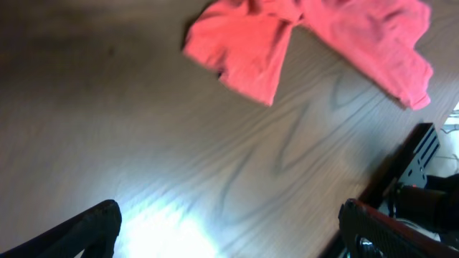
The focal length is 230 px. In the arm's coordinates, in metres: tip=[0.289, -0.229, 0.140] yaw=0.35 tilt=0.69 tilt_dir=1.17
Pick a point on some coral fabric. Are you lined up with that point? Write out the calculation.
Coral fabric: pixel (371, 29)
Spot straight below the gripper: (153, 167)
Offset right in the image ≈ 0.352 m
Offset up in the image ≈ 0.218 m
Image right, in the arm's axes = (cos(yaw), sin(yaw)) = (cos(0.35), sin(0.35)) = (0.939, 0.343)
Image up, in the arm's axes = (-sin(yaw), cos(yaw)) = (-0.343, 0.939)
Move = offset right · image right + offset up · image up = 0.352 · (0.939, 0.343) + 0.218 · (-0.343, 0.939) = (0.256, 0.325) m
New position = tip + move = (0.289, -0.229) + (0.256, 0.325) = (0.545, 0.096) m
Distance to move = √(0.256² + 0.325²) = 0.414 m
Lined up (within 0.02 m)? 0.414 ≥ 0.02, so no
